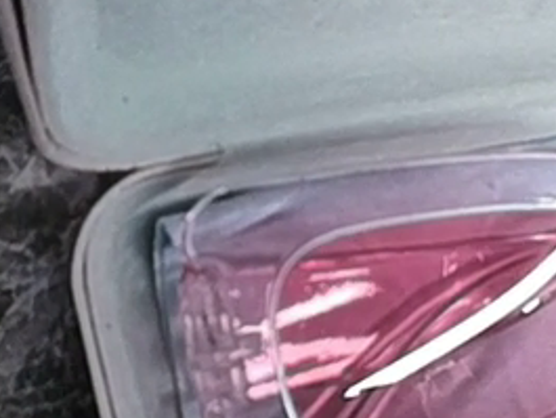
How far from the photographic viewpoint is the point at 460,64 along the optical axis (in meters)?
0.106

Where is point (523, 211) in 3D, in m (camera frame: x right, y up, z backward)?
(0.036, 0.000, -0.102)

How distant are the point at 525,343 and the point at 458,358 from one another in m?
0.011

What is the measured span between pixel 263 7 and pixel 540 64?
51mm

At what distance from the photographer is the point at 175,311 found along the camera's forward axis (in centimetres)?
9.2

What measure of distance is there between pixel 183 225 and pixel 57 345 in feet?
0.098

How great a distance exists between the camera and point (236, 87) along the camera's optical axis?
100 millimetres

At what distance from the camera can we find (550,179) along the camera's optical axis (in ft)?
0.345

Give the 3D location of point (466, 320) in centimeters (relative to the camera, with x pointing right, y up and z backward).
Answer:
(2.6, -1.5, -9.7)

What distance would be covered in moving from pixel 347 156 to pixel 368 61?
0.014 meters

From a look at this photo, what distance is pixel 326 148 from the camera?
10.3 centimetres

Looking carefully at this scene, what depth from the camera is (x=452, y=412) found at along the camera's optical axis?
0.094 meters

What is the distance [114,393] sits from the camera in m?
0.092

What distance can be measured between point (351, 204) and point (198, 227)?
0.068 ft

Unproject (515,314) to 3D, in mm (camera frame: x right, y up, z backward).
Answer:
(34, -15, -98)

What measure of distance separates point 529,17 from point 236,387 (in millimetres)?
68

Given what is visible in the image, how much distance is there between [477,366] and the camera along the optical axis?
96 mm

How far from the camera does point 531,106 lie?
0.366ft
